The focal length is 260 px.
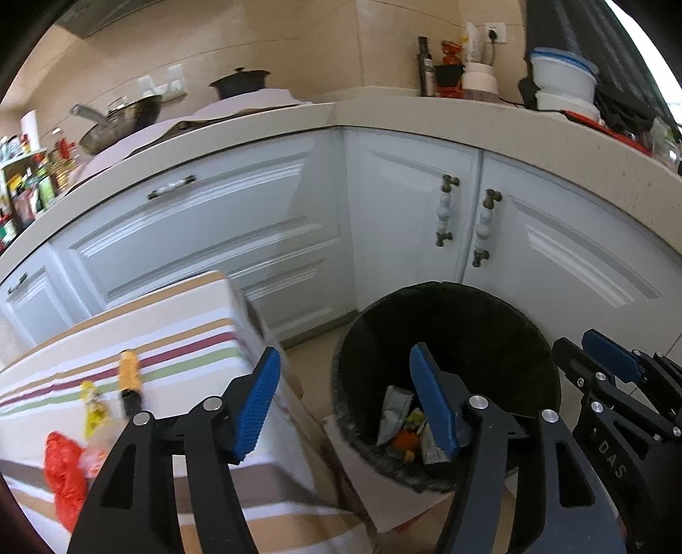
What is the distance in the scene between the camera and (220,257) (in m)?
0.605

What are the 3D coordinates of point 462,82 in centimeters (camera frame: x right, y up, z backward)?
(34.2, 59.1, -52.7)

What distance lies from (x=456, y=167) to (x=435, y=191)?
65mm

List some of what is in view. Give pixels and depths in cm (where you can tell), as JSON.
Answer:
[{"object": "black cap", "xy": [131, 402]}, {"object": "yellow wrapper", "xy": [95, 407]}, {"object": "striped table", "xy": [128, 337], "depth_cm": 21.9}, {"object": "counter", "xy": [299, 119], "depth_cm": 49.1}, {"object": "black-lined trash bin", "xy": [452, 324], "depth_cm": 36.6}, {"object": "clear packet", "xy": [96, 458]}]

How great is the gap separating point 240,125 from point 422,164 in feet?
1.230

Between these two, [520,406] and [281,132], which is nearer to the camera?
[520,406]

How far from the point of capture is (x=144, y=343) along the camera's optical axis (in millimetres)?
212

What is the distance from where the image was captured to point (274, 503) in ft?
0.354

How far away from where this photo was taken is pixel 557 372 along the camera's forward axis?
21.5cm

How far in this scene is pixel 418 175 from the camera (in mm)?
412

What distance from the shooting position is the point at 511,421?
0.064 meters

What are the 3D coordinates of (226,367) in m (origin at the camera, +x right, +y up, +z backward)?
(-0.096, -0.066, -0.189)

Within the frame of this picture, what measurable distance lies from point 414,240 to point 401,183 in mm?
114

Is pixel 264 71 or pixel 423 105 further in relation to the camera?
pixel 264 71

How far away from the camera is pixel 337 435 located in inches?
17.25

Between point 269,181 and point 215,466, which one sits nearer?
point 215,466

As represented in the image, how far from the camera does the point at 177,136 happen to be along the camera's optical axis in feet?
1.303

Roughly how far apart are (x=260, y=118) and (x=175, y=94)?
62.5cm
